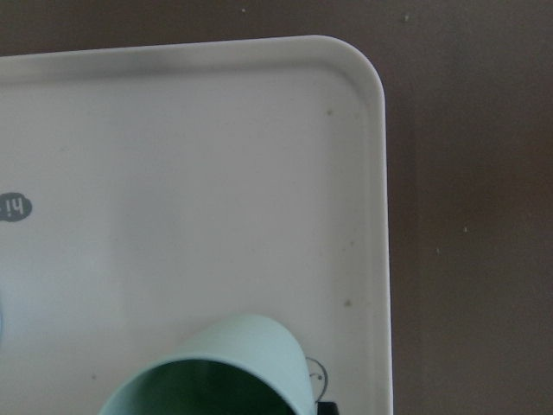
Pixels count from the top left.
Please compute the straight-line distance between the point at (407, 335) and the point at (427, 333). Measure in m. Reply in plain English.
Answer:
My estimate is 0.010 m.
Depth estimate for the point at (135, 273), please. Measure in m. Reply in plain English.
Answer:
It's about 0.212 m away.
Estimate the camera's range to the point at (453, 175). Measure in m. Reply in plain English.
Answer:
Depth: 0.197 m.
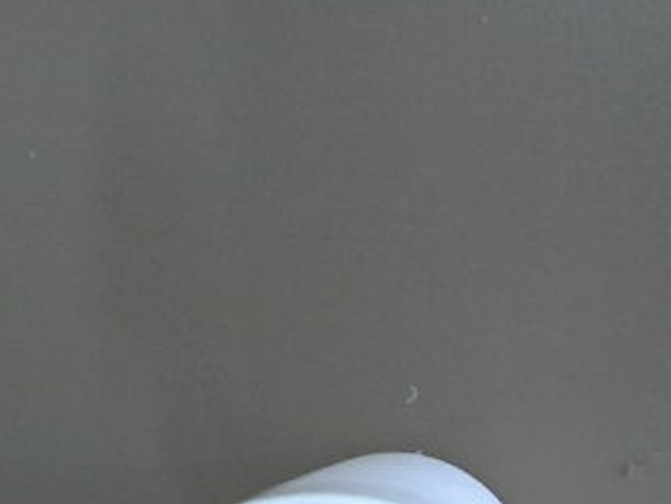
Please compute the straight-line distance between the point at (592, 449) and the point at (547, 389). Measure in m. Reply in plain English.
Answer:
My estimate is 0.016 m.
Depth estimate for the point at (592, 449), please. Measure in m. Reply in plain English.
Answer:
It's about 0.204 m away.
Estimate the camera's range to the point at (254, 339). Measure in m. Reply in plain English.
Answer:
Depth: 0.218 m.
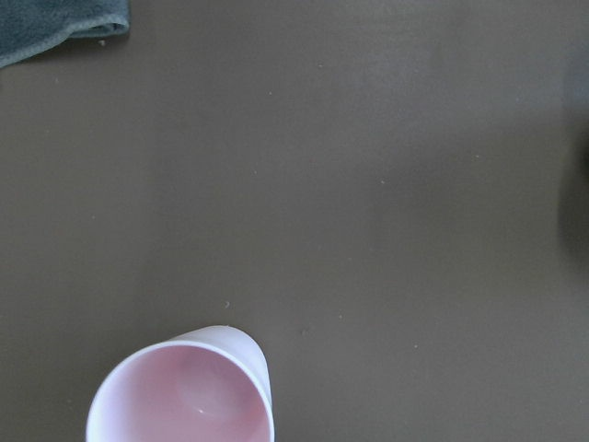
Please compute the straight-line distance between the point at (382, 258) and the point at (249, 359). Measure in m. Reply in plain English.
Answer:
My estimate is 0.103 m.
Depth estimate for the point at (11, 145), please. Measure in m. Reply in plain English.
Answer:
It's about 0.265 m away.
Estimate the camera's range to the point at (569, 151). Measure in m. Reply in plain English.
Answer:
Depth: 0.255 m.
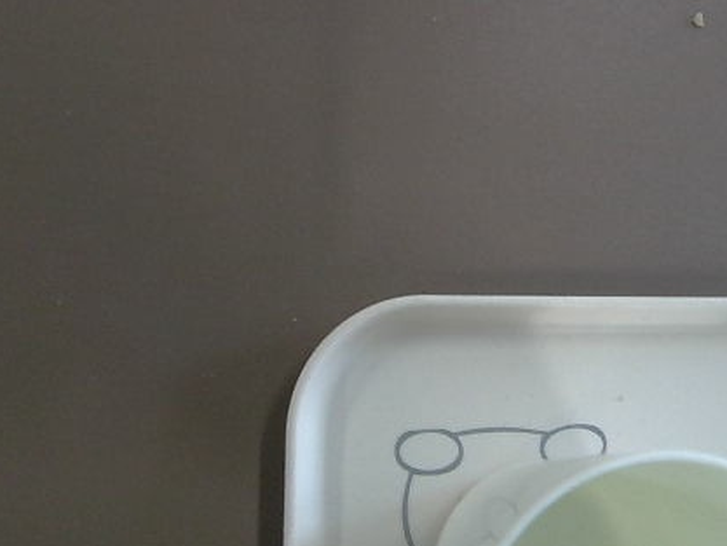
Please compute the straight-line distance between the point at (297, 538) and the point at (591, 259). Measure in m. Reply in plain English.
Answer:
My estimate is 0.112 m.
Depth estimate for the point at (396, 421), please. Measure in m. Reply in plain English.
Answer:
It's about 0.222 m away.
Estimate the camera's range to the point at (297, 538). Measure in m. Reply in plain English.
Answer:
Depth: 0.212 m.
